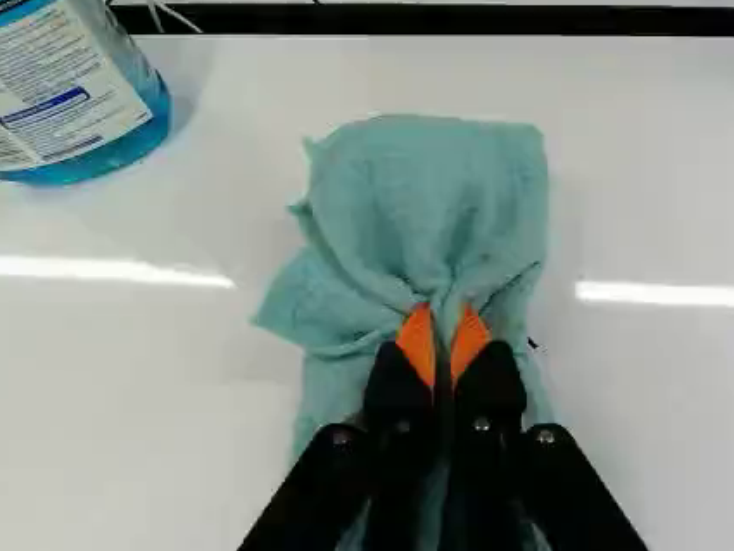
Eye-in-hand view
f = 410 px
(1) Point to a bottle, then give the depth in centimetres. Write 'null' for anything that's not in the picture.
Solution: (35, 92), 23.0cm
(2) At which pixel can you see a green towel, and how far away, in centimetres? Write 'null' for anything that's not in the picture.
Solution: (423, 202), 17.4cm
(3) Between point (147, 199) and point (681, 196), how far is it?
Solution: 32.4cm
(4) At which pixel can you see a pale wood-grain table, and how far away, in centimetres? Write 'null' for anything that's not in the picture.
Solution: null
